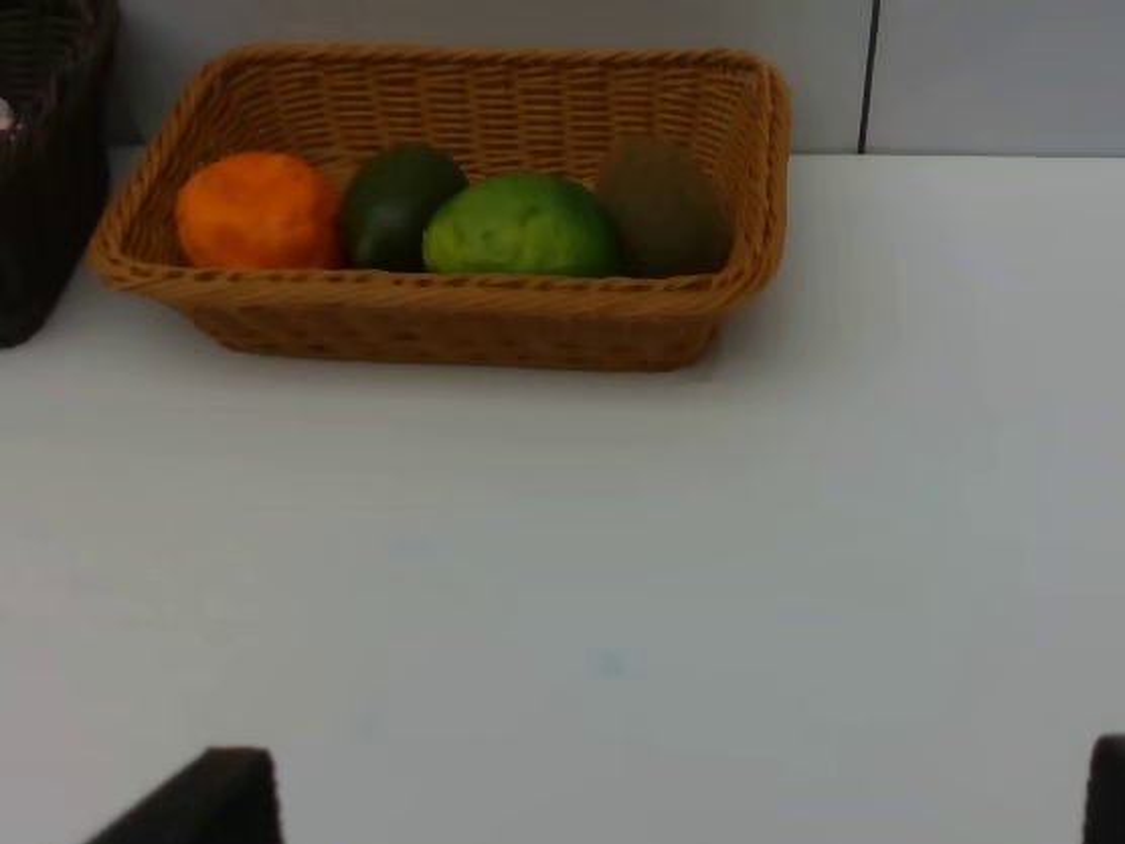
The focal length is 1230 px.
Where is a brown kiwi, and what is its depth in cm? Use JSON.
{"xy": [664, 209], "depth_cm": 54.0}
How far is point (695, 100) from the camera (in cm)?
62.7
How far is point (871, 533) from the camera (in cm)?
49.3
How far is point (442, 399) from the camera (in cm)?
54.9
